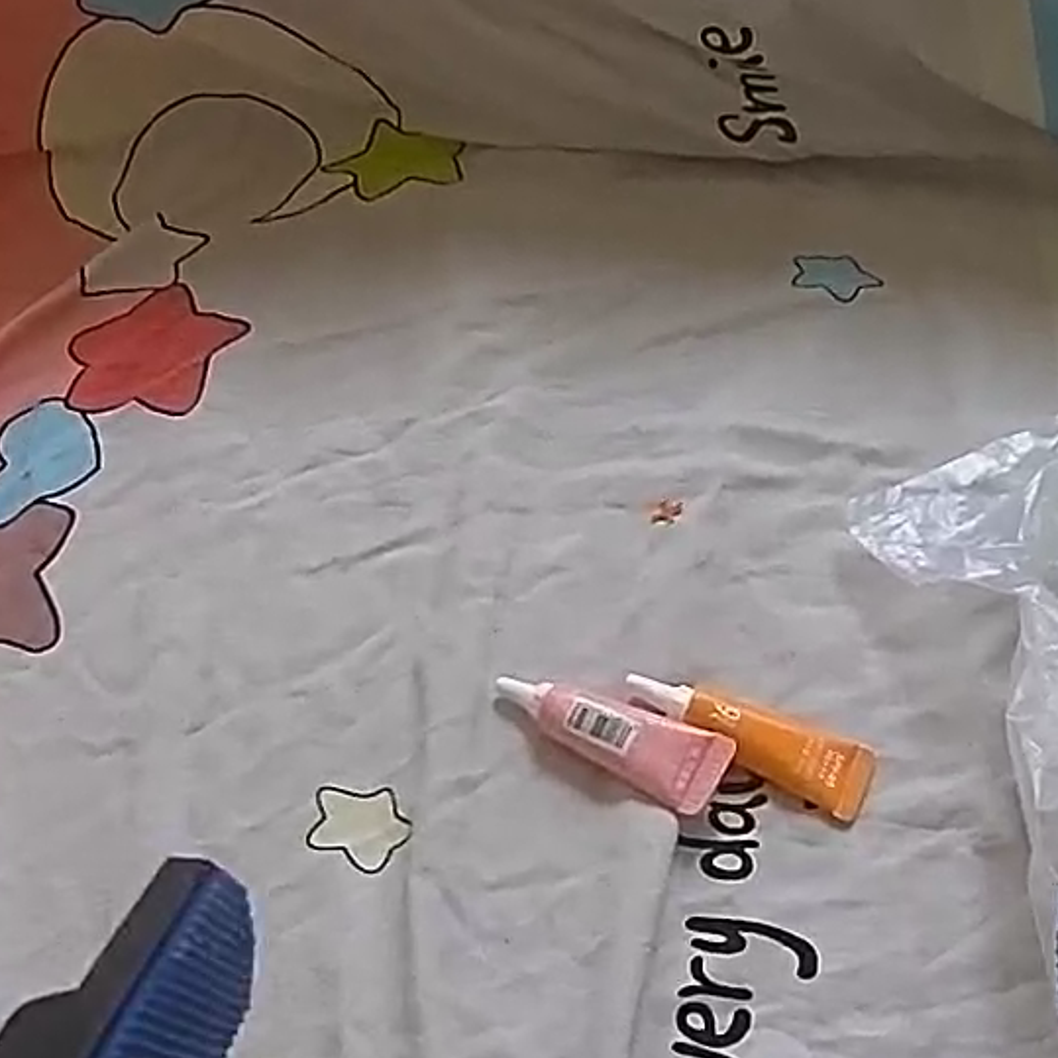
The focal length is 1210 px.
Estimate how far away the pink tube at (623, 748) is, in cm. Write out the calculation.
True size ≈ 6.2 cm
Opposite edges: (520, 711), (716, 781)
Size in the image = √((716 - 520)² + (781 - 711)²) = 208 px
Depth = focal length · true size / size in the image = 1210 · 6.2 / 208 = 36.1 cm
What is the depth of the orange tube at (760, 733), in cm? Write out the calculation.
True size ≈ 6.6 cm
Opposite edges: (665, 681), (867, 792)
Size in the image = √((867 - 665)² + (792 - 681)²) = 230 px
Depth = focal length · true size / size in the image = 1210 · 6.6 / 230 = 34.7 cm
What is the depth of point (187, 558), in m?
0.40
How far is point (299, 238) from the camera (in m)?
0.50
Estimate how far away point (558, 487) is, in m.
0.41
